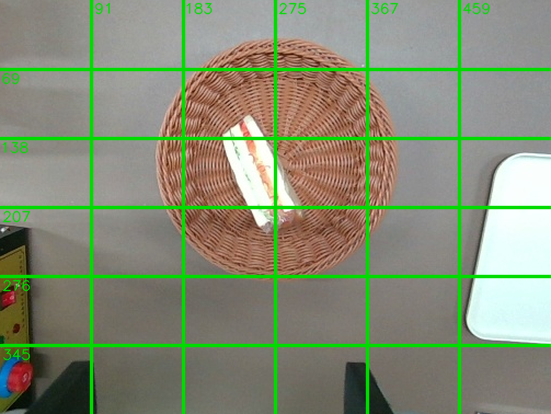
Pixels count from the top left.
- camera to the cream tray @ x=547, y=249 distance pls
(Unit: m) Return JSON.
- {"value_m": 0.595}
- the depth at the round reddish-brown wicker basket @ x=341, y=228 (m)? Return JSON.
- {"value_m": 0.565}
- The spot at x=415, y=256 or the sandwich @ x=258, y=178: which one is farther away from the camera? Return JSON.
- {"value": "spot at x=415, y=256"}
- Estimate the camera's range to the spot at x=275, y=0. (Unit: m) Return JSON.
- {"value_m": 0.540}
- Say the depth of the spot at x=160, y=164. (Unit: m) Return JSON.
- {"value_m": 0.525}
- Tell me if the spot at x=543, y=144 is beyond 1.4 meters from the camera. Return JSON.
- {"value": false}
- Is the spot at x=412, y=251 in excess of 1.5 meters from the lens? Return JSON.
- {"value": false}
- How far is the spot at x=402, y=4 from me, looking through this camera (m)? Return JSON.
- {"value_m": 0.540}
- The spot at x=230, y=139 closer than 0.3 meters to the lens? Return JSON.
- {"value": false}
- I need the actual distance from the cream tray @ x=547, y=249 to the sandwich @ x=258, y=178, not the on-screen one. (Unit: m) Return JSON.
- {"value_m": 0.417}
